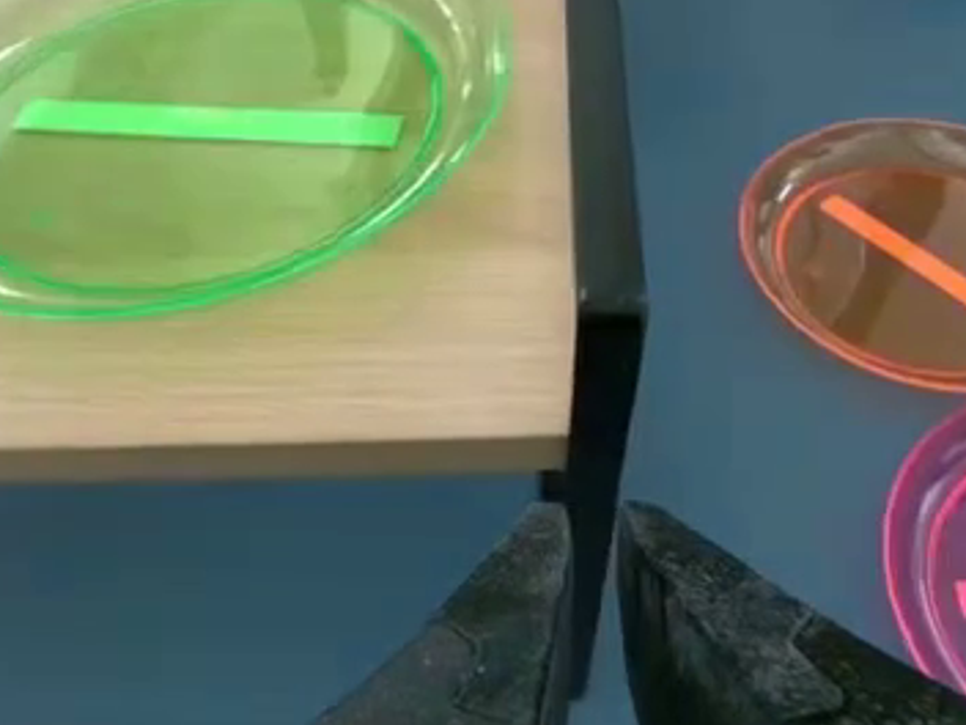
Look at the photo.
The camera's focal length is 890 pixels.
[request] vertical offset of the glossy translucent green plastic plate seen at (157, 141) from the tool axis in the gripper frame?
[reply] Up by 4.1 centimetres.
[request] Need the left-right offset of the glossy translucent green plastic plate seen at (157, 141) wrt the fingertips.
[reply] Left by 9.7 centimetres.
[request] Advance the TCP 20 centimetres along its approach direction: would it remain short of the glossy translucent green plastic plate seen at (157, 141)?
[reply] No.
